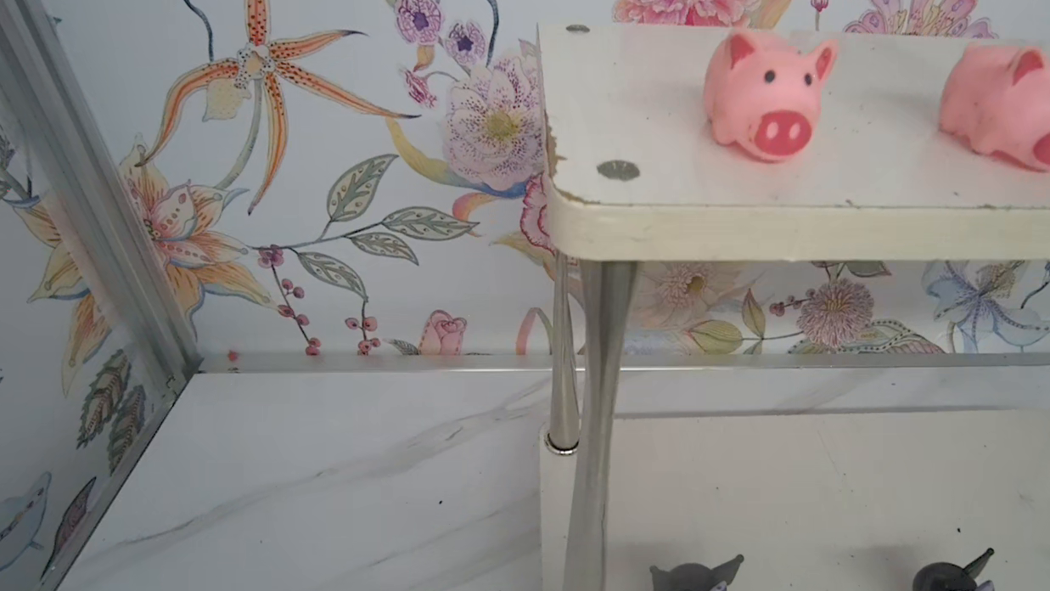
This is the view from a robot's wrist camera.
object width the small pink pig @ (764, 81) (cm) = 3.4
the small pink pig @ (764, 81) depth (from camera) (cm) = 15.7
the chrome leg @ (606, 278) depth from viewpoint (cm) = 16.6
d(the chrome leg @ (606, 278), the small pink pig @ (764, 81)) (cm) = 6.7
